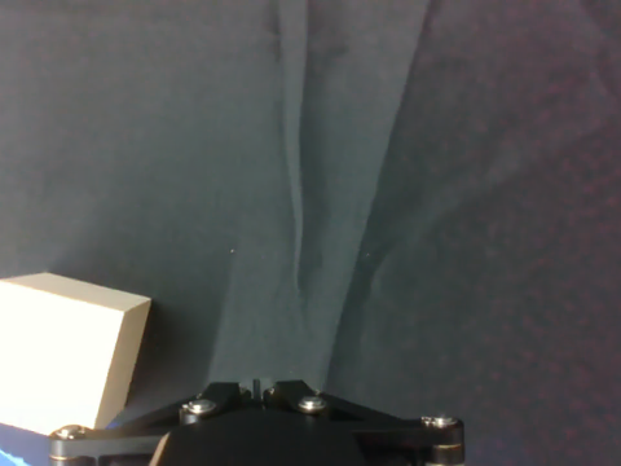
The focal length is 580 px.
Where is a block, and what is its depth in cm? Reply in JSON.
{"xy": [64, 324], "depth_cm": 25.5}
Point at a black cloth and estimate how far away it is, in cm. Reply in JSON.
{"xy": [365, 175], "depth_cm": 31.3}
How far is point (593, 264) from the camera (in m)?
0.308
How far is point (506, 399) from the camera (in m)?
0.307
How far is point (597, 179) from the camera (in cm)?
31.0
